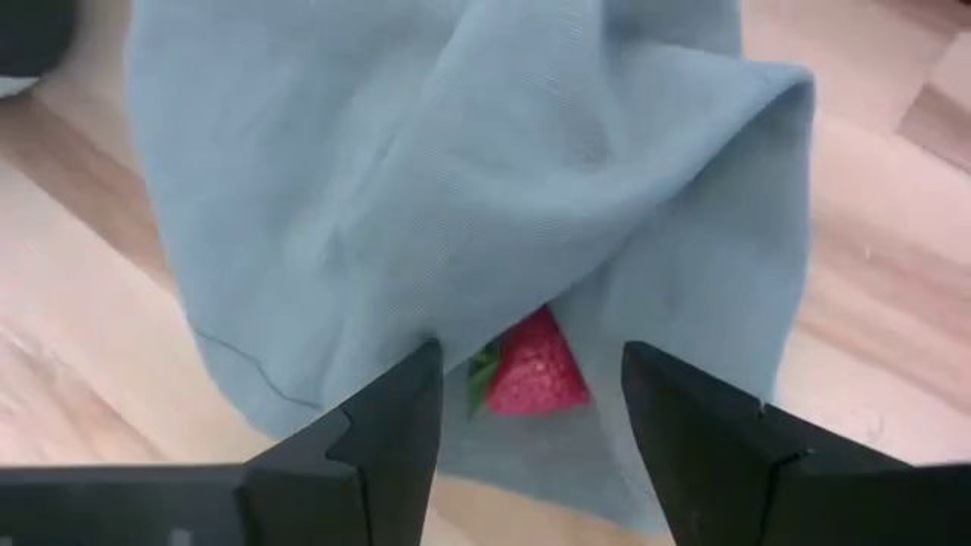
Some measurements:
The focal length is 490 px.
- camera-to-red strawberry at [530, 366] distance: 5 inches
